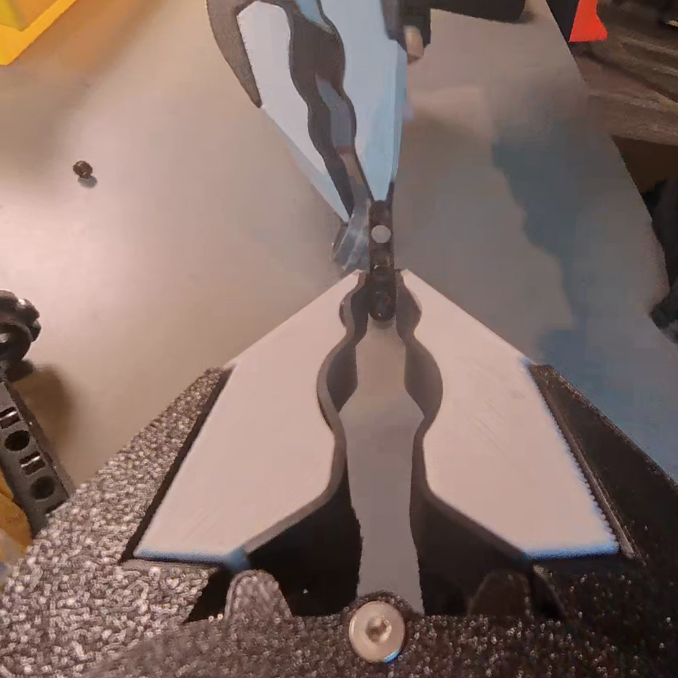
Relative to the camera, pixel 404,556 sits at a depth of 0.168 m.
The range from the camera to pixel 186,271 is 0.223 m.
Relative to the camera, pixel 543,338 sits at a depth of 0.231 m.
